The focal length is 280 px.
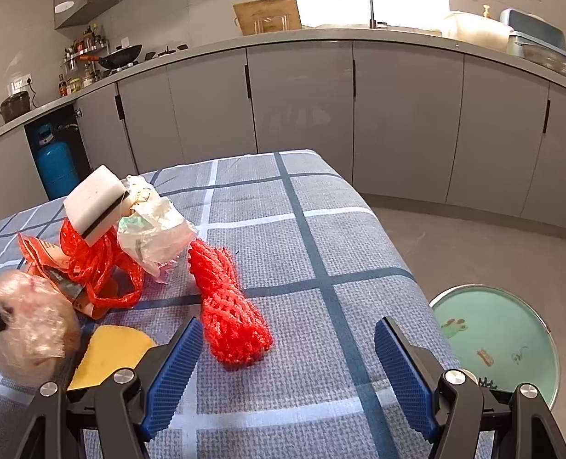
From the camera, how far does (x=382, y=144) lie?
105.4 cm

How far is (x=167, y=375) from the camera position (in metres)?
0.07

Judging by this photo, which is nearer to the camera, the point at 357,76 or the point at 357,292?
the point at 357,292

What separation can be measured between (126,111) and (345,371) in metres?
1.67

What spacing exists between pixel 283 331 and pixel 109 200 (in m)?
0.16

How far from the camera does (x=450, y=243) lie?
1.00 meters

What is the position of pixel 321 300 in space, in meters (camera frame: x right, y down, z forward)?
(0.029, 0.053, 0.208)

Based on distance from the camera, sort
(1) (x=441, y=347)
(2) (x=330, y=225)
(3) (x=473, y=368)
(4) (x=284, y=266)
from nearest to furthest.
(1) (x=441, y=347) → (4) (x=284, y=266) → (2) (x=330, y=225) → (3) (x=473, y=368)

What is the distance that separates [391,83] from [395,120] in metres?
0.15

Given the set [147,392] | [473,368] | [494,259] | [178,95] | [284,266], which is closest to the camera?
[147,392]

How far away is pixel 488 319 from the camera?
0.32m

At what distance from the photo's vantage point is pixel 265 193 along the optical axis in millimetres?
360

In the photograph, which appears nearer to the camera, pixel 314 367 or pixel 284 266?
pixel 314 367

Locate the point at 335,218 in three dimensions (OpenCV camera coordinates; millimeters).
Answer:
(55, -12, 298)

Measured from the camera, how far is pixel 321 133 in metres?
1.11

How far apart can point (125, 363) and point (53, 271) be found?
13.5 centimetres

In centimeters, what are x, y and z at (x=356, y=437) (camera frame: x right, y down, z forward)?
(3.9, 11.0, 11.7)

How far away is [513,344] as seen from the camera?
0.29 meters

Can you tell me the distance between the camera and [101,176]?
0.20 m

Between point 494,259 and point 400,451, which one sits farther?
point 494,259

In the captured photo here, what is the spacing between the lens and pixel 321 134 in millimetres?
1119

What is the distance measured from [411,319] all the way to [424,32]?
5.306ft

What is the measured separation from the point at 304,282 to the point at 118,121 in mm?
1641
